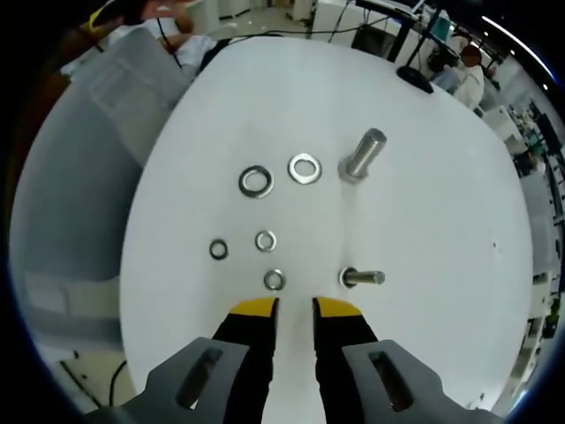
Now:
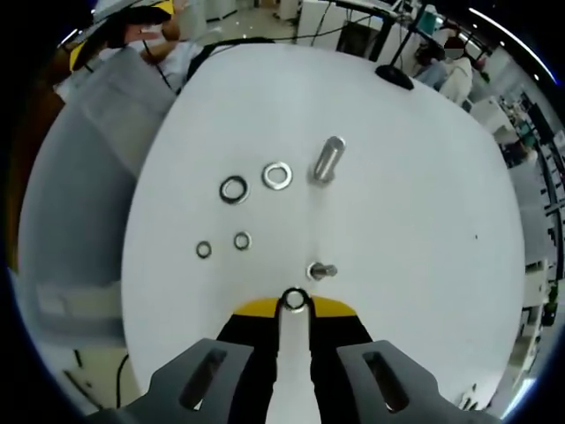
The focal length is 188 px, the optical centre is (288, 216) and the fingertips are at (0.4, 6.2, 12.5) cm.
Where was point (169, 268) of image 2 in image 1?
[176, 268]
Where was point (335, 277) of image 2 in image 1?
[380, 285]
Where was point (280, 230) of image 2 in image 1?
[308, 229]
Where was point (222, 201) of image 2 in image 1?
[241, 194]
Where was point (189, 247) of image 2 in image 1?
[201, 246]
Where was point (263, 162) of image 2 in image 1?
[289, 153]
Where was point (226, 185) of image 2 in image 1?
[246, 175]
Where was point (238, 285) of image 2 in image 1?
[259, 291]
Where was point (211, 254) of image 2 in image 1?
[228, 255]
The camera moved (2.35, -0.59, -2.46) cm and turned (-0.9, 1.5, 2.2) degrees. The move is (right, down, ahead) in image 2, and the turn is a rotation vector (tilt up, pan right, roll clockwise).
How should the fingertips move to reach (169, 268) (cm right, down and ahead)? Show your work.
Same point in image 1: (176, 268)
Lens distortion: too large to triangulate
Depth ≈ 17.5 cm
Right of the camera ≈ -13.4 cm
Down from the camera ≈ 5.8 cm
From the fingertips = (right, down, depth) − fingertips = (-13.4, 5.8, 17.5) − (0.4, 6.2, 12.5) = (-13.8, -0.4, 5.0) cm
Would closing now pinch that exact spot? no
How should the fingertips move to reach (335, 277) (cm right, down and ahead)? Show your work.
Same point in image 1: (380, 285)
Lens distortion: too large to triangulate
Depth ≈ 18.8 cm
Right of the camera ≈ 5.1 cm
Down from the camera ≈ 6.5 cm
From the fingertips = (right, down, depth) − fingertips = (5.1, 6.5, 18.8) − (0.4, 6.2, 12.5) = (4.7, 0.3, 6.3) cm
Would closing now pinch that exact spot? no
